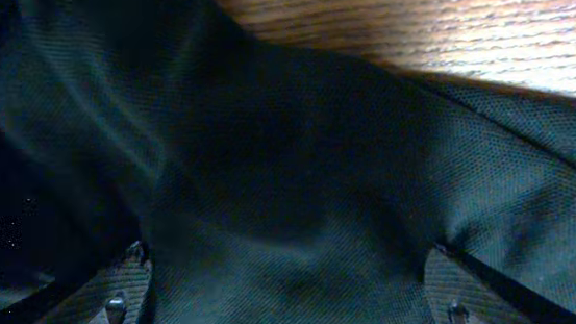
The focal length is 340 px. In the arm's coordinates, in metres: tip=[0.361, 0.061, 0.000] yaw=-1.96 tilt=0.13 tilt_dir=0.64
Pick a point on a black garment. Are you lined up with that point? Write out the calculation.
Black garment: at (290, 166)
Where the gripper would land: (284, 259)
Gap right in the image ≈ 0.001 m
Gap up in the image ≈ 0.027 m
Image right, in the arm's axes = (cos(yaw), sin(yaw)) = (cos(-1.96), sin(-1.96)) = (-0.379, -0.925)
Image up, in the arm's axes = (-sin(yaw), cos(yaw)) = (0.925, -0.379)
Move = gap right × image right + gap up × image up = 0.001 × (-0.379, -0.925) + 0.027 × (0.925, -0.379) = (0.025, -0.011) m
New position = tip + move = (0.361, 0.061) + (0.025, -0.011) = (0.386, 0.050) m
Length of the move = √(0.025² + (-0.011)²) = 0.027 m
Lined up (within 0.02 m)? 0.027 ≥ 0.02, so no
